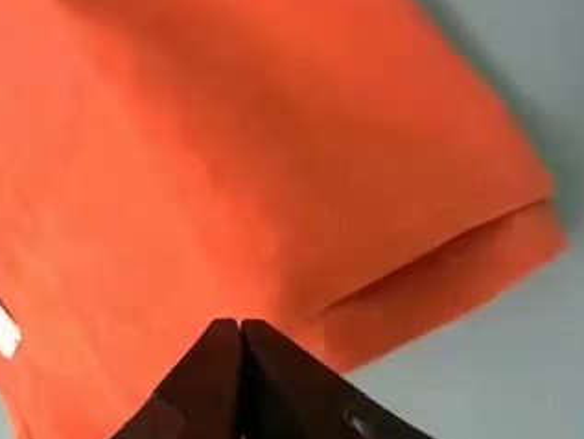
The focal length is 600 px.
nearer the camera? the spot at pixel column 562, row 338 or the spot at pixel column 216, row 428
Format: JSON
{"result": "spot at pixel column 216, row 428"}
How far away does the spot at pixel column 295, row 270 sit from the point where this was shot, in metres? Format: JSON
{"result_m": 0.128}
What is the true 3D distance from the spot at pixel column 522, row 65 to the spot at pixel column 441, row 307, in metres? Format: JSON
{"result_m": 0.054}
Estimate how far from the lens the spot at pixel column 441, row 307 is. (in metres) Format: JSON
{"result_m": 0.129}
